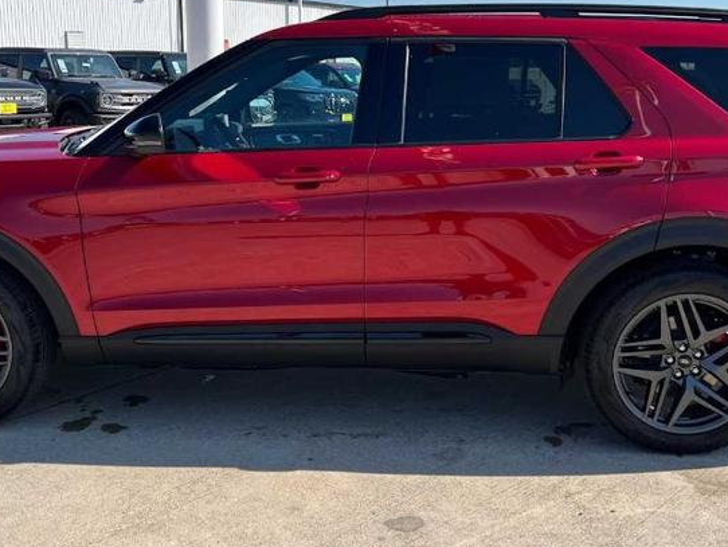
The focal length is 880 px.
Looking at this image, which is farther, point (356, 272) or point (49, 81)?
point (49, 81)

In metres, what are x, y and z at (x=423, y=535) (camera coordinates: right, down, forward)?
(0.20, 0.88, 2.97)

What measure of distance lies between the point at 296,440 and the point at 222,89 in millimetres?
1488

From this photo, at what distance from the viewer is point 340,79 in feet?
11.6

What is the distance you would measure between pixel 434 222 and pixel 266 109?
84cm

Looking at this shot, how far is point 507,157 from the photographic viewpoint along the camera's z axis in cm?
336

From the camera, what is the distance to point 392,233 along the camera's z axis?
3.42m

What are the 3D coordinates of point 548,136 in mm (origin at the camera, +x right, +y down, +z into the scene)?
(720, -535, 3404)

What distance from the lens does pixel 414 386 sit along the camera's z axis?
433cm

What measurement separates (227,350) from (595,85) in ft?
5.94

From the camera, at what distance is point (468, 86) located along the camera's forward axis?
3459mm

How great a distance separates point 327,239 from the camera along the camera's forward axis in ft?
11.3

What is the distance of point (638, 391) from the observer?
11.8 ft

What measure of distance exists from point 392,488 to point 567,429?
958 millimetres

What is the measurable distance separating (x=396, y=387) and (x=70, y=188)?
5.90 feet

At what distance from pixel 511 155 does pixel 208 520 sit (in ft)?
5.72

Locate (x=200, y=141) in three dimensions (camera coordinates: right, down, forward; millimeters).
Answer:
(-657, -530, 3518)

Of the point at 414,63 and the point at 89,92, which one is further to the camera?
the point at 89,92

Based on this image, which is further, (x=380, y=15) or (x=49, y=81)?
(x=49, y=81)

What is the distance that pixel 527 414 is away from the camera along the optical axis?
4.01m

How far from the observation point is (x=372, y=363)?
361 centimetres
